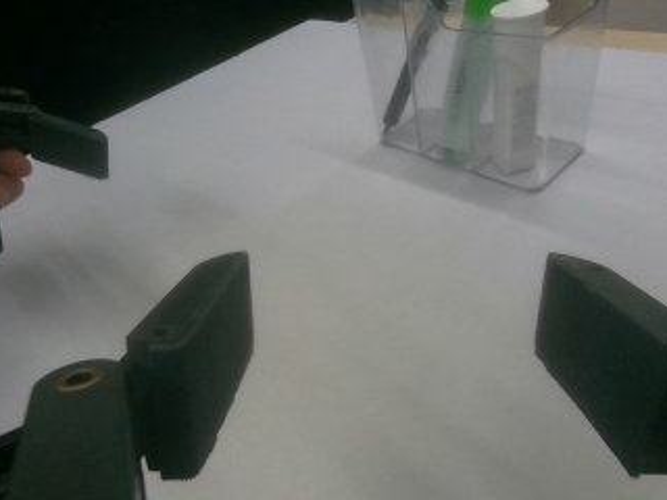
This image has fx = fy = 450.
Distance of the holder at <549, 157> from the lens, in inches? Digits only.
9.5
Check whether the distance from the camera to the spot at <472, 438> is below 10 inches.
yes
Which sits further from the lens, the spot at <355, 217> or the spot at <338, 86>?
spot at <338, 86>
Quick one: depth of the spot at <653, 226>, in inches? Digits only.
8.5
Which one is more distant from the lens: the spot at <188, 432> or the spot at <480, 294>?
spot at <480, 294>
